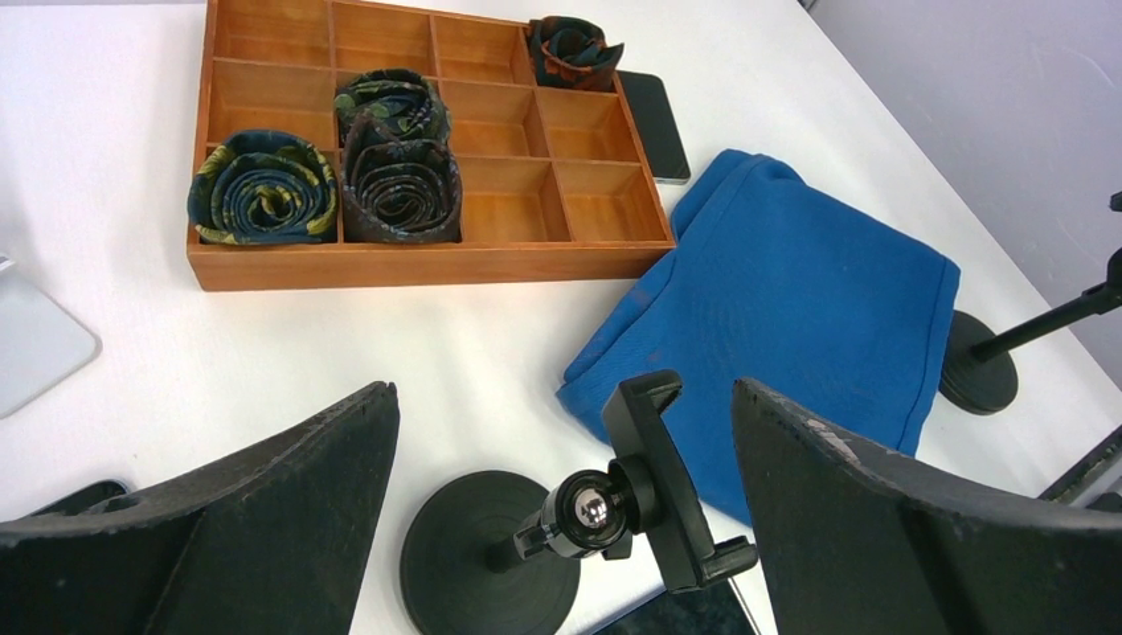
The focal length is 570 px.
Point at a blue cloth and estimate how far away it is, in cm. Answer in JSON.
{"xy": [797, 298], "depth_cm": 49.6}
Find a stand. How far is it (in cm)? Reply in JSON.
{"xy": [500, 539], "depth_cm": 35.4}
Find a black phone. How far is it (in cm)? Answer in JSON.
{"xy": [645, 91], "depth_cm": 61.6}
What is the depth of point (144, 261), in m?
0.38
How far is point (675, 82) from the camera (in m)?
0.65
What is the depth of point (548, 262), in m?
0.45
